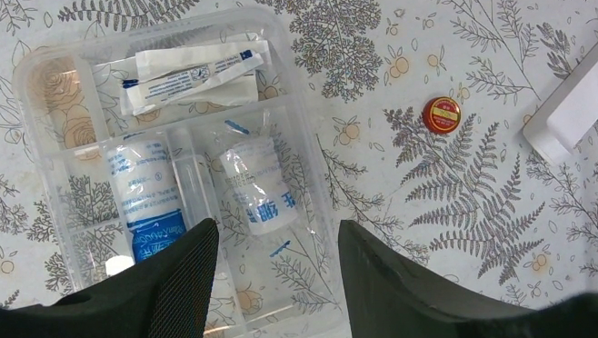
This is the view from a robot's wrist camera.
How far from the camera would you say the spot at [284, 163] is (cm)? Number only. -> 26.2
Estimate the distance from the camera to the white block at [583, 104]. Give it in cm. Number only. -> 28.9
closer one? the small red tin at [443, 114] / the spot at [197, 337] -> spot at [197, 337]
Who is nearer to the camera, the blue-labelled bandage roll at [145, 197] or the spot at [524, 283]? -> blue-labelled bandage roll at [145, 197]
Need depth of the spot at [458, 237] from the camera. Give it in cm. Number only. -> 28.8
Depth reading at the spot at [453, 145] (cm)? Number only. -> 28.9
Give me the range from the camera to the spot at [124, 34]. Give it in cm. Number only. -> 24.2
